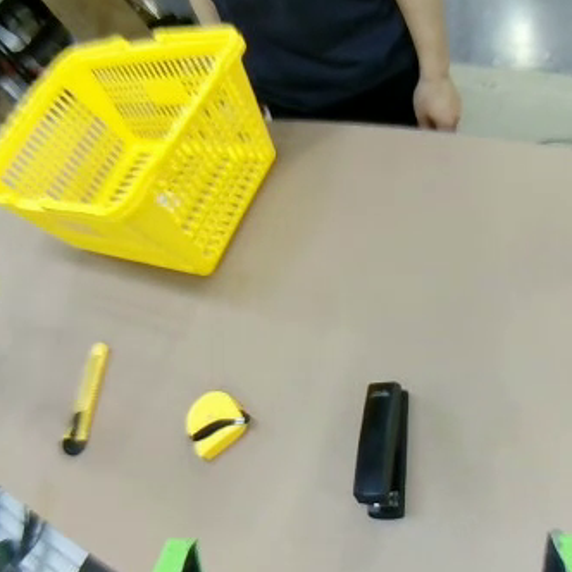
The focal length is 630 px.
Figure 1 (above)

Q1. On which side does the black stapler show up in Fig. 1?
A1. Right.

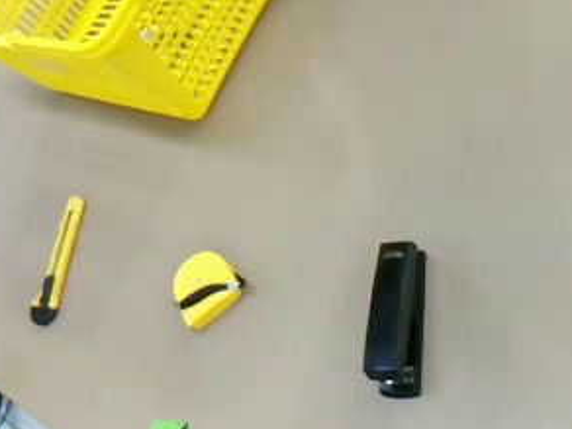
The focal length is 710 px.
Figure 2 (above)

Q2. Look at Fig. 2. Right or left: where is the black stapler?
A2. Right.

